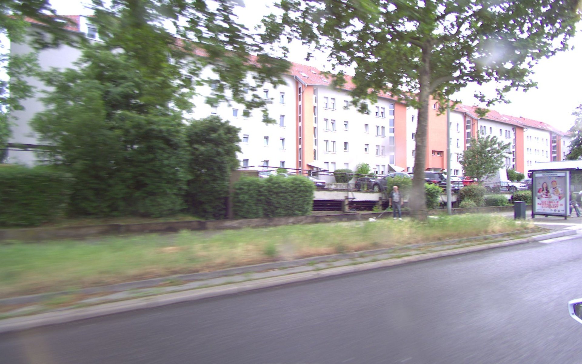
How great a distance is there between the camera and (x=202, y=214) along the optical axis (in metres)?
12.4

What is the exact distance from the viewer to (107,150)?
986 cm

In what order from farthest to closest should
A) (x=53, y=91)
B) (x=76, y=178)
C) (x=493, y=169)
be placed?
(x=493, y=169), (x=53, y=91), (x=76, y=178)

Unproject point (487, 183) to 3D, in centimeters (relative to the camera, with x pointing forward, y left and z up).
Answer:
(2491, -1619, 1)

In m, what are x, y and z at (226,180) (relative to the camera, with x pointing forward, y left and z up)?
(12.51, 2.78, 0.16)

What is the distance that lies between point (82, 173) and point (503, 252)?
11861 mm

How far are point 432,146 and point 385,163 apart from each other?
38.1 ft

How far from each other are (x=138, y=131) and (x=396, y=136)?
4004cm

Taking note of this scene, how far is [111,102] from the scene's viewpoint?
44.1ft

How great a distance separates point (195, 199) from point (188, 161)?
174 cm

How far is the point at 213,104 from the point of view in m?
5.11

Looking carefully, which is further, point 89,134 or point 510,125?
point 510,125

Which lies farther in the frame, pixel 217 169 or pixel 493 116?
pixel 493 116

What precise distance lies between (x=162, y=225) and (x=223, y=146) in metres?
3.72

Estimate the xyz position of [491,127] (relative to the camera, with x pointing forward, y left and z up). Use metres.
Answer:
(58.31, -38.76, 10.60)

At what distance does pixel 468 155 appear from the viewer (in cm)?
2116

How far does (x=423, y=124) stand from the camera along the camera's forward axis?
884 centimetres

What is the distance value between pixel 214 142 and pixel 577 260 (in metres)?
11.6

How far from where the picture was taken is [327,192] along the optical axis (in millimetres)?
15338

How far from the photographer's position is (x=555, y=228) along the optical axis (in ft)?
31.2

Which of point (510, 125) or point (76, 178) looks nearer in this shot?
point (76, 178)

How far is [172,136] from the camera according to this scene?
10.6 meters

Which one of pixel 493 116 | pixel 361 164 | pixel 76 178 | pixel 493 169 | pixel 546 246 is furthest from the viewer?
pixel 493 116
